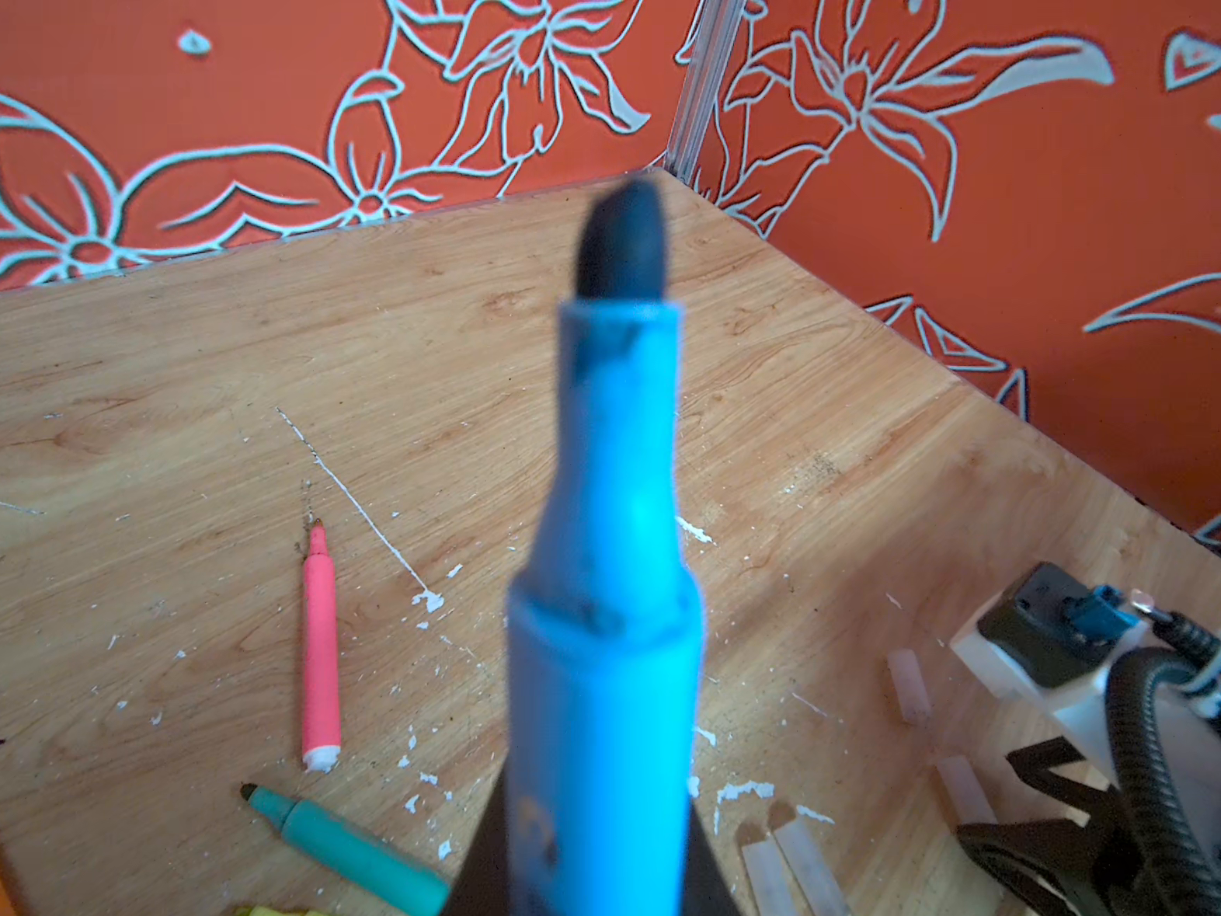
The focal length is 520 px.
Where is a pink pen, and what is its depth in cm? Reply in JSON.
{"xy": [324, 710], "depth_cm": 24.1}
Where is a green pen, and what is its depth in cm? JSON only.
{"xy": [406, 885], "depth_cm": 20.8}
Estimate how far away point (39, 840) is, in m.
0.21
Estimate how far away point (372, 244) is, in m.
0.50
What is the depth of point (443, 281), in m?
0.48
